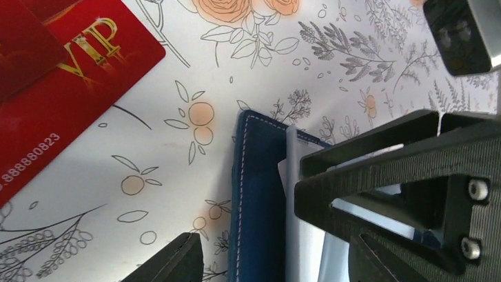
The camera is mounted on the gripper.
<question>whats the distance to the red card seen at 29,128 from the gripper fingers
[centimeters] Leave out the unit.</question>
<answer>9.1</answer>
<question>What's the horizontal offset of the card holder seen at 258,199 from the tool tip in this view? [centimeters] Leave out the unit. Use signs: + is right.</question>
<answer>-0.9</answer>
<question>How far ahead of your fingertips is the card holder seen at 258,199, counting only the way the gripper faces? [centimeters] Leave out the unit.</question>
<answer>5.5</answer>
